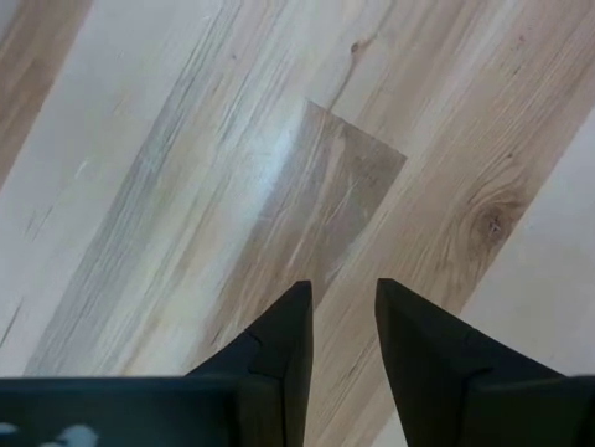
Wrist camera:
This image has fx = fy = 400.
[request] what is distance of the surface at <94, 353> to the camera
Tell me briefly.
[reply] Somewhere near 0.159 metres.
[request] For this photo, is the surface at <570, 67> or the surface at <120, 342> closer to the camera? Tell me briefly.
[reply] The surface at <570, 67> sits closer.
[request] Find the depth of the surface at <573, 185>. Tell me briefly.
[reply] It's 0.132 metres away.
